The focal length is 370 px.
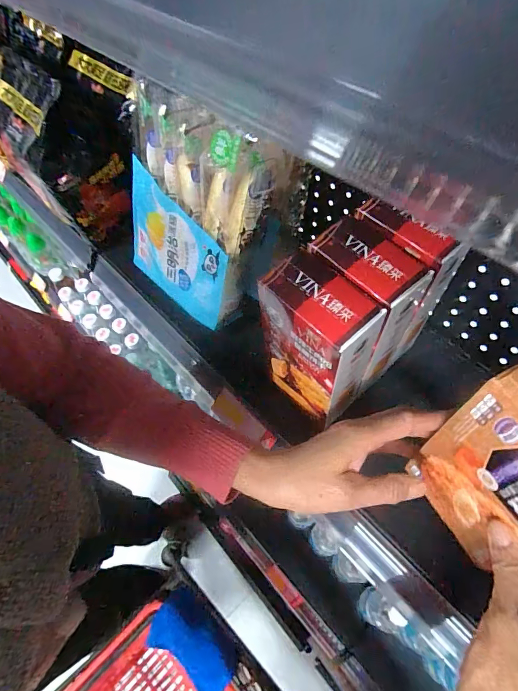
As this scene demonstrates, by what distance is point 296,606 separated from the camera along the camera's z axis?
0.796m

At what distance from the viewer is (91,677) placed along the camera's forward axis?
0.514m

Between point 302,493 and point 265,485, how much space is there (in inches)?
1.24

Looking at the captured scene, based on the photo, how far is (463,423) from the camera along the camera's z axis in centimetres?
26.3

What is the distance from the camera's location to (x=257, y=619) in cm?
106.1

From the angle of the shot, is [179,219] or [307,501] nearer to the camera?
[307,501]

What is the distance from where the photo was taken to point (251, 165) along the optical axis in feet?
1.144

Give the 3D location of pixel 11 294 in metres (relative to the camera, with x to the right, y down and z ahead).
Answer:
(-0.710, -0.145, 1.068)

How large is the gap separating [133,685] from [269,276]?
83.0 centimetres

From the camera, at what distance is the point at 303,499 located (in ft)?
0.955

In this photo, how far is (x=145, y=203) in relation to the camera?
457 mm

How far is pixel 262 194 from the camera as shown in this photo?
365 mm

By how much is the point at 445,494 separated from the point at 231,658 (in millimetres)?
432

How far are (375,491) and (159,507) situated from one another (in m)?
1.083

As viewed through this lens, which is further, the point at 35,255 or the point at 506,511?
the point at 35,255

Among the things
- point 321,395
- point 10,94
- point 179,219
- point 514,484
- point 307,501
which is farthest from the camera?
point 10,94

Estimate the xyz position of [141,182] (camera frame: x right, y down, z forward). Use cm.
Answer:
(-13.9, -19.3, 44.1)

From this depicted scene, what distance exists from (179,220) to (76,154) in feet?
0.677

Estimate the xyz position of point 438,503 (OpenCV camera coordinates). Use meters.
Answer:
(0.164, 0.145, 0.342)

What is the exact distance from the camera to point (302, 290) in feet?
0.928

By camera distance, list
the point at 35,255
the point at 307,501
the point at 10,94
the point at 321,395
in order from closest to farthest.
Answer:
the point at 307,501, the point at 321,395, the point at 10,94, the point at 35,255

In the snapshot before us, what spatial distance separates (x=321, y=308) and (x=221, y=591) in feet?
3.745

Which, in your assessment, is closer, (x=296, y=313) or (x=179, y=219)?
(x=296, y=313)
